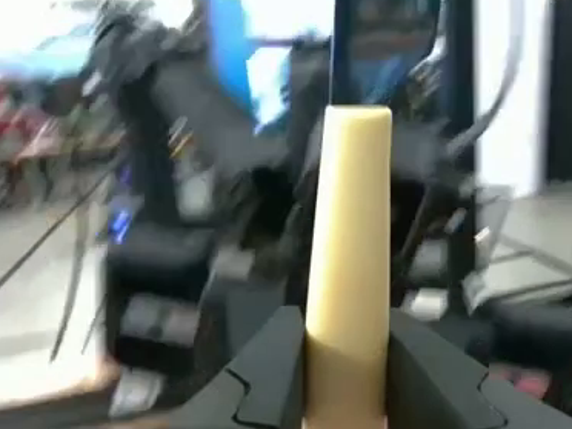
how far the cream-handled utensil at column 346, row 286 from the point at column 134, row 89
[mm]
Approximately 406 millimeters.

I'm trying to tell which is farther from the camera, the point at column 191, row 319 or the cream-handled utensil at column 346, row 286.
The point at column 191, row 319.

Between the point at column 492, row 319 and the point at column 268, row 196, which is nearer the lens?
The point at column 492, row 319.

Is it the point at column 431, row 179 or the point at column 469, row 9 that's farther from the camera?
The point at column 469, row 9.

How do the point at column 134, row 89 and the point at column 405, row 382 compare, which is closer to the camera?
The point at column 405, row 382.

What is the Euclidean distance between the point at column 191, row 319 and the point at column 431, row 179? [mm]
Approximately 112 millimeters.

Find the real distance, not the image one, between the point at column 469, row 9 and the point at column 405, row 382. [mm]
Approximately 556 millimeters.

